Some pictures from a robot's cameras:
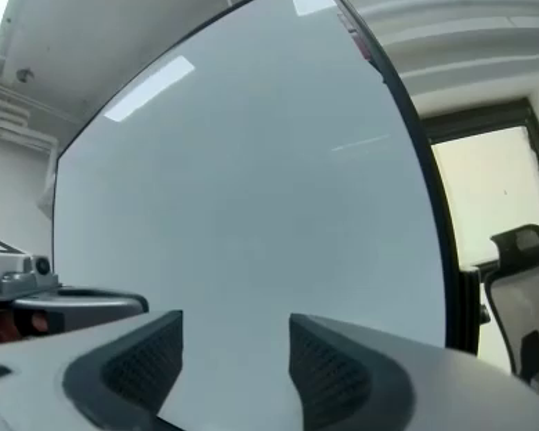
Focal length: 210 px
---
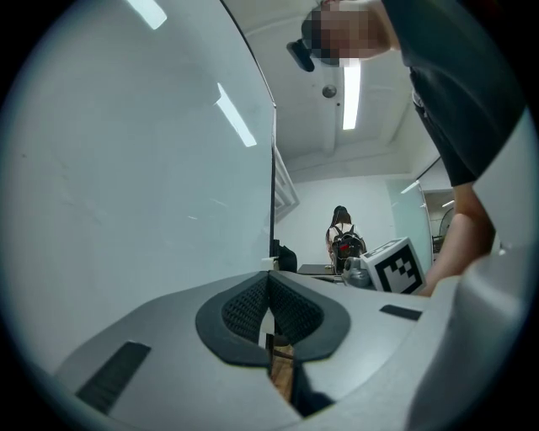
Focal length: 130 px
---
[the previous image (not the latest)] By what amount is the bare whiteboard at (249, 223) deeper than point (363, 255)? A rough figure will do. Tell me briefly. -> By about 6 cm.
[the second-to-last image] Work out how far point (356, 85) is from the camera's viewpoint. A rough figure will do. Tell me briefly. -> 27 cm or so.
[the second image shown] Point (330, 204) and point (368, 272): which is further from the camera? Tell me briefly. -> point (330, 204)
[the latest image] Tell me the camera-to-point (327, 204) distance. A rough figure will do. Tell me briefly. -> Its depth is about 253 cm.
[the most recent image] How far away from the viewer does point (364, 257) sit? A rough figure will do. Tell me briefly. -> The camera is 15 cm from point (364, 257).
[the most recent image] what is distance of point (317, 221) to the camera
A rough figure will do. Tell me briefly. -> Around 251 cm.
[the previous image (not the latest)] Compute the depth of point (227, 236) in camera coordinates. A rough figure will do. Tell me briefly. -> Estimated at 32 cm.
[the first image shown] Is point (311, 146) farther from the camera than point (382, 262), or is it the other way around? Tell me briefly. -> Point (311, 146) is the farther one.
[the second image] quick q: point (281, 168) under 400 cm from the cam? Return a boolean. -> True
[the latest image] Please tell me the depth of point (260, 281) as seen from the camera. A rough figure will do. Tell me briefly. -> The camera is 9 cm from point (260, 281).
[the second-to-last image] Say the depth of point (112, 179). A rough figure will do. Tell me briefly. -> The depth is 47 cm.
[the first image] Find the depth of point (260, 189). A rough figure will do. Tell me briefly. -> Looks like 31 cm.
